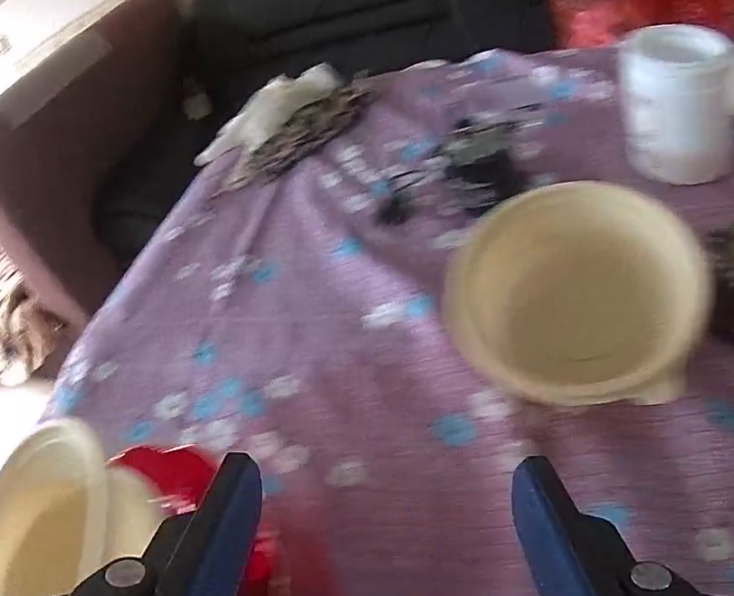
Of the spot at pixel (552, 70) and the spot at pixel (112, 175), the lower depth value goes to the spot at pixel (552, 70).
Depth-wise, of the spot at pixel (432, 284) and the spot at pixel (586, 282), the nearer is the spot at pixel (586, 282).
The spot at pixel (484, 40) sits 49.4 in from the camera.
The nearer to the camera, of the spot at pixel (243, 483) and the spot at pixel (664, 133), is the spot at pixel (243, 483).
